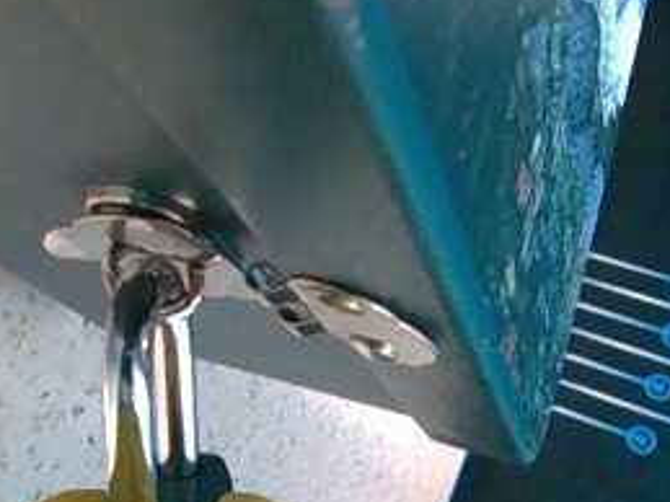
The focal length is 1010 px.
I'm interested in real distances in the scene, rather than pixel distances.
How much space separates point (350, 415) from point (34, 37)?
1.121ft

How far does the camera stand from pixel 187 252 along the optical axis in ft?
0.303

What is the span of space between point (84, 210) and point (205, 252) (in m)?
0.015

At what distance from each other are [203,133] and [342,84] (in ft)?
0.053

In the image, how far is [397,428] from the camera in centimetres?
47.1

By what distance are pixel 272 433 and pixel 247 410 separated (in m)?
0.028

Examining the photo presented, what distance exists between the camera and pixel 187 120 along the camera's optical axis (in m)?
0.068

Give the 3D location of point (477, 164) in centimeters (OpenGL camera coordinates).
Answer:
(1.0, 0.7, -7.8)

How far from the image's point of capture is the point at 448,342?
96 mm

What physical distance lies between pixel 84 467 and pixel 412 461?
32.7cm

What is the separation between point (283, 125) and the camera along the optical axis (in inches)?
2.50

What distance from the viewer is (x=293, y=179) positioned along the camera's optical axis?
72mm

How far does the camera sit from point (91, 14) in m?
0.058

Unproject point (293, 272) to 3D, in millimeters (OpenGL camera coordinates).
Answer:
(-4, -2, -93)

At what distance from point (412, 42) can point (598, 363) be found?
0.699 metres

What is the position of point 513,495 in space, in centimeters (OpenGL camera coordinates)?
(11.5, -16.2, -71.7)

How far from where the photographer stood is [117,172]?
8.5 cm

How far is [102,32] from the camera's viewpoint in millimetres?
60
